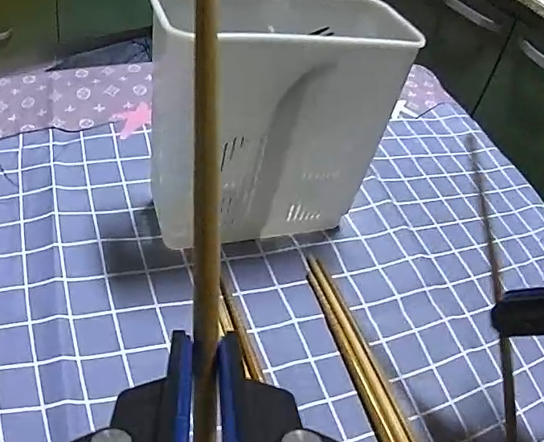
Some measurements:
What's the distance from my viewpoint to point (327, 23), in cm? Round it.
Roughly 29 cm
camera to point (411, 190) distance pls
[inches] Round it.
Roughly 17 in
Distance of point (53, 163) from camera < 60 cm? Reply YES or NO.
YES
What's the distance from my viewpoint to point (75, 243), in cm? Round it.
Roughly 31 cm
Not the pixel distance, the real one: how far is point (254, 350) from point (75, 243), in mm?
Roughly 138 mm
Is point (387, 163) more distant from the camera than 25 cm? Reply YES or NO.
YES
